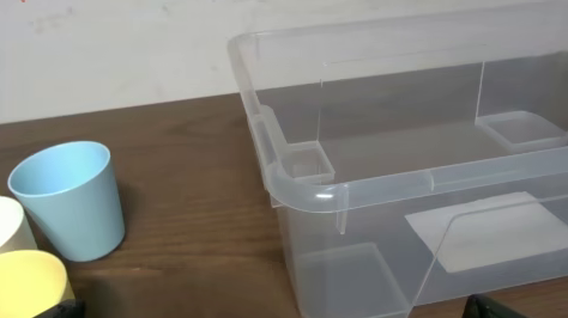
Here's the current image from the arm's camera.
How far is point (348, 177) from where the picture was taken?
About 41 cm
How far does point (375, 303) sit from point (472, 293)?
About 8 cm
How far back is point (104, 139) relative to point (108, 306), as seen by the camera?
About 22 cm
At what distance from the camera does point (175, 92) appear?
About 59 cm
